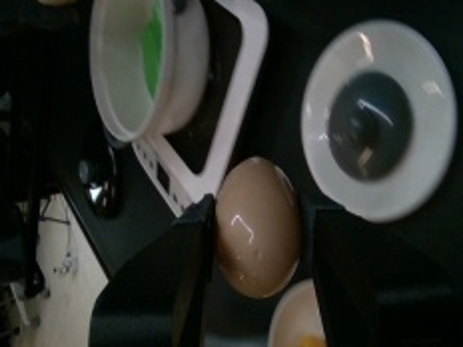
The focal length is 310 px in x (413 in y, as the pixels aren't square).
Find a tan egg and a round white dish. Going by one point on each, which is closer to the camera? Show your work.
Tan egg: pixel (258, 210), depth: about 11.4 cm
Round white dish: pixel (394, 50), depth: about 19.5 cm
Comparison: 11.4 < 19.5
Closer to the camera: tan egg
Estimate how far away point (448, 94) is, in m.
0.18
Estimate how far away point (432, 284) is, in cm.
7.4
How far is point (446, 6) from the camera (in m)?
0.18
